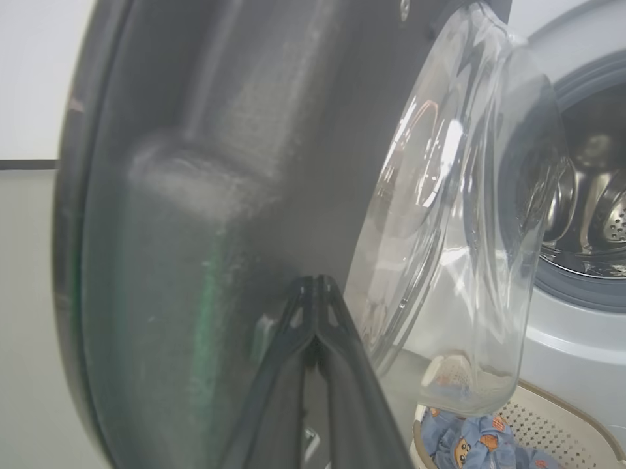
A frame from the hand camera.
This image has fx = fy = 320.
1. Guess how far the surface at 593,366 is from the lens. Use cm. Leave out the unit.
44.4
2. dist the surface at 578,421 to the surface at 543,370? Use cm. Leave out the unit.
9.3
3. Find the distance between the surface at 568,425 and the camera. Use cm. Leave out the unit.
48.1
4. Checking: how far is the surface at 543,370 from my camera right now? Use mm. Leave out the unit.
488
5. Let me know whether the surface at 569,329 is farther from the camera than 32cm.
yes
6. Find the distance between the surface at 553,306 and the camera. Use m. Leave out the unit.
0.459
